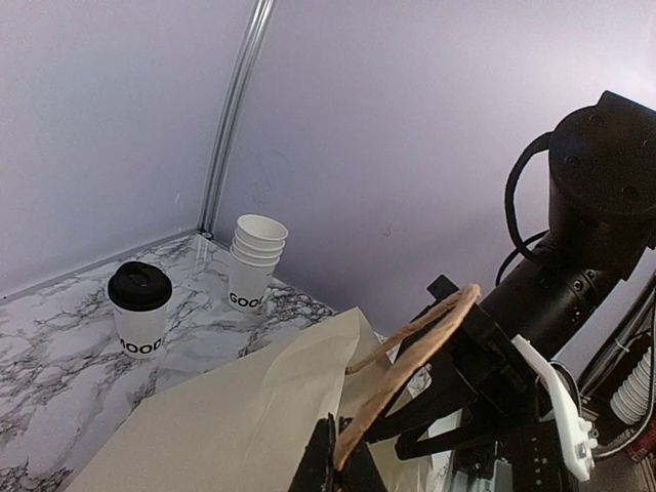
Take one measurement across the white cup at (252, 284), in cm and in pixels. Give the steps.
Actual span: about 6.9 cm
Edge pixels: (228, 281), (266, 287)
Span in the image = sqrt((266 - 228)^2 + (287 - 281)^2) = 38 px
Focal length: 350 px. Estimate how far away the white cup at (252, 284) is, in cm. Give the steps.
Depth = focal length * actual span / span in the image = 350 * 6.9 / 38 = 63.6 cm
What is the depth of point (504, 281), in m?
0.189
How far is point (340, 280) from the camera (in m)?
0.781
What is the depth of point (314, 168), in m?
0.738
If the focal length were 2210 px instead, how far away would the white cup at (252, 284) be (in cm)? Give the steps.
Depth = focal length * actual span / span in the image = 2210 * 6.9 / 38 = 401.3 cm
